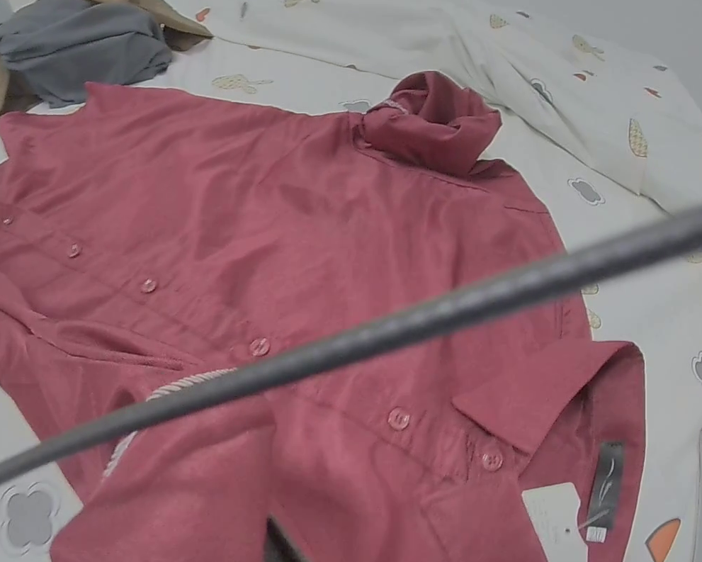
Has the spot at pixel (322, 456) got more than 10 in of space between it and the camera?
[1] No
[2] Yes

1

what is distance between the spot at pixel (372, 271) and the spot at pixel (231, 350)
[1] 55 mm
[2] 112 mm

2

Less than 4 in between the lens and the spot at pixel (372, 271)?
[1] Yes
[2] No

2

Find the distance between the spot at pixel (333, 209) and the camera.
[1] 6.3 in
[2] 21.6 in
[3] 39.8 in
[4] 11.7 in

4

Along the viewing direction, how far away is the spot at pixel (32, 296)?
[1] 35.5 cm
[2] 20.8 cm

2

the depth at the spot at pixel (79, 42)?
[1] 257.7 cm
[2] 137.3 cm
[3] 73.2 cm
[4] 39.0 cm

4

